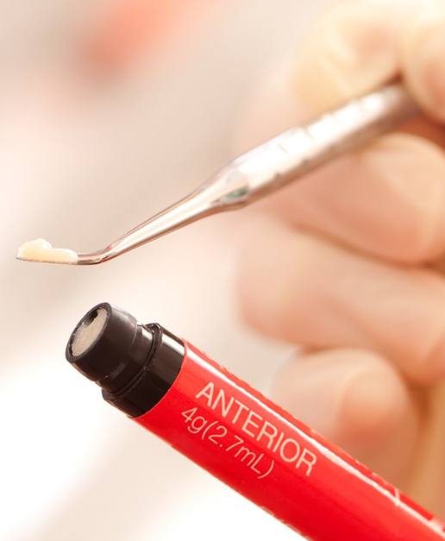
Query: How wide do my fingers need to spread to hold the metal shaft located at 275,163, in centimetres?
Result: The metal shaft located at 275,163 is roughly 0.7cm across.
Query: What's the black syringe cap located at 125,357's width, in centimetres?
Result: The physical width of the black syringe cap located at 125,357 comes out to 1.1cm.
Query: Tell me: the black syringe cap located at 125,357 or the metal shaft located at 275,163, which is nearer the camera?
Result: Looking at the black syringe cap located at 125,357 and the metal shaft located at 275,163, the camera sits closer to the black syringe cap.
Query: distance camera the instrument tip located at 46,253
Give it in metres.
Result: The instrument tip located at 46,253 has a depth from the camera of 0.163m.
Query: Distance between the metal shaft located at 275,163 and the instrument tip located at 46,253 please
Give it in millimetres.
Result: Going straight from the metal shaft located at 275,163 to the instrument tip located at 46,253 covers 42mm.
